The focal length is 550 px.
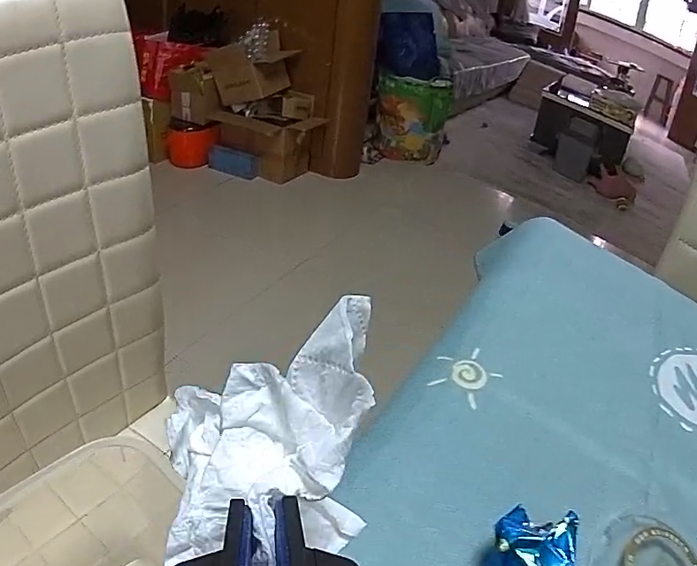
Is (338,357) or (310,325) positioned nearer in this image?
(338,357)

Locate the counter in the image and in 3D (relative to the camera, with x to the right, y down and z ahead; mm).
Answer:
(598,395), at (165, 66, 323)

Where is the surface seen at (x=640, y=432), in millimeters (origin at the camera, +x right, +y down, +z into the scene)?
(190, 85, 302)

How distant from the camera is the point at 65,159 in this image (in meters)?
0.396

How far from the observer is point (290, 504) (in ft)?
0.354

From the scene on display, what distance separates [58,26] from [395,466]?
0.396 m

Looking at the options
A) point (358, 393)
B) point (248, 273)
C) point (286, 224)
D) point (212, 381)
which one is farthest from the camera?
point (286, 224)

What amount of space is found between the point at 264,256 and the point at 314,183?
0.612 m

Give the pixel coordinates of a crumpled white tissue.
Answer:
(279, 413)

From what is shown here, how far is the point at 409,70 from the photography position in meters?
2.534

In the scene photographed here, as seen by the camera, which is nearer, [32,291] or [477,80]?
[32,291]

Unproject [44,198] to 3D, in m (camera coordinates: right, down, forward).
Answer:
(-0.244, -0.078, 0.394)

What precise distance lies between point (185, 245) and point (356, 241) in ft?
1.950

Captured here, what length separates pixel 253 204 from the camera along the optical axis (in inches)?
80.20

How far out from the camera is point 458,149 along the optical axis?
291.1 cm

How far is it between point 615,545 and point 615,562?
0.010m

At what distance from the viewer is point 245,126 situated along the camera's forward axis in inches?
83.55

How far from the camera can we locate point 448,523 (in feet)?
0.764

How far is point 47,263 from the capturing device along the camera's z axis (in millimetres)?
418
